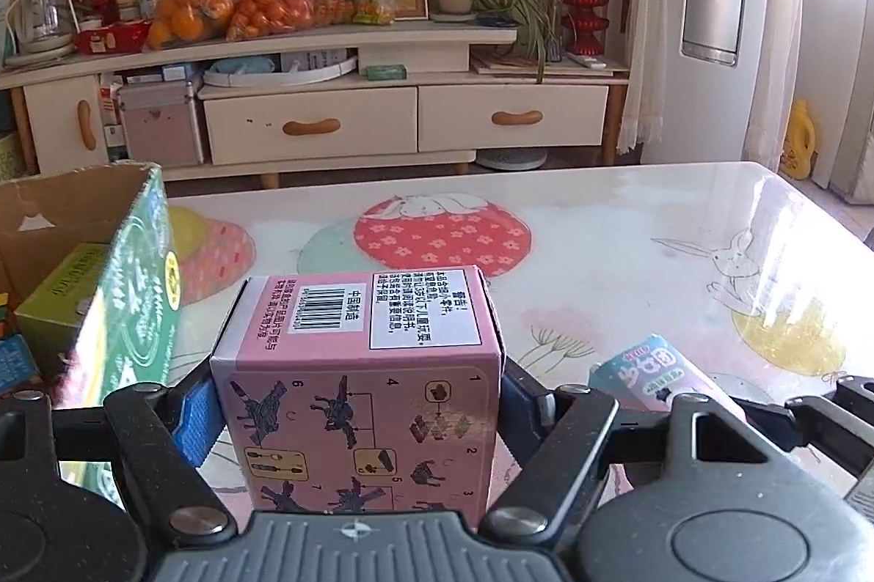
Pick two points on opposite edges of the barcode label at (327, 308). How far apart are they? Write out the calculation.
Actual span ~ 1.5 cm
Opposite edges: (294, 309), (362, 307)
Apparent span = sqrt((362 - 294)**2 + (309 - 307)**2) = 68 px
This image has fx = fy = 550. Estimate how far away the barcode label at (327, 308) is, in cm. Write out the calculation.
Depth = focal length * actual span / apparent span = 550 * 1.5 / 68 = 12.1 cm
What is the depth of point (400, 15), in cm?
130.9
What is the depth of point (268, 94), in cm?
118.8
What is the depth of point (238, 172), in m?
1.244
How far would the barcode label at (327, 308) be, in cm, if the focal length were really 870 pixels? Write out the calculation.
Depth = focal length * actual span / apparent span = 870 * 1.5 / 68 = 19.2 cm
